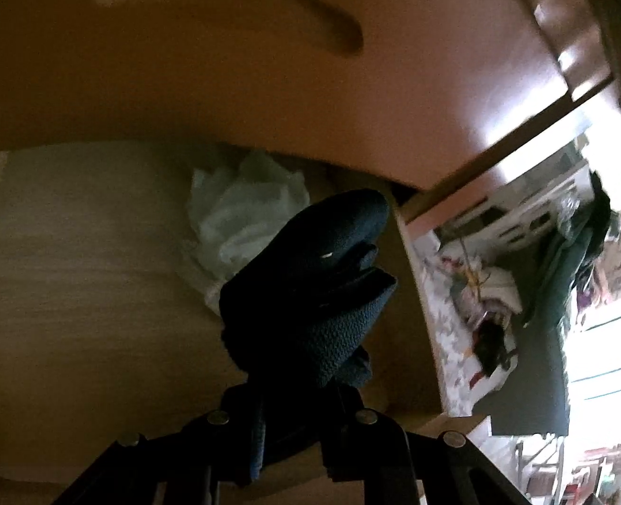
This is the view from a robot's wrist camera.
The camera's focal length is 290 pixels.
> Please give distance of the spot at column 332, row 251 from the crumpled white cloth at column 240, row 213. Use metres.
approximately 0.133 m
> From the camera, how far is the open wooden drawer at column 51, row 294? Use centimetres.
approximately 13.9 cm
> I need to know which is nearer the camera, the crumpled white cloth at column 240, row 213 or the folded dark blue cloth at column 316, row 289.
the folded dark blue cloth
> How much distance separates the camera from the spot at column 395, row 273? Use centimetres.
approximately 25.1 cm
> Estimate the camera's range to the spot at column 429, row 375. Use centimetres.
approximately 20.7 cm
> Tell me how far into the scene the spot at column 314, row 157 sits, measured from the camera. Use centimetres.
approximately 16.9 cm
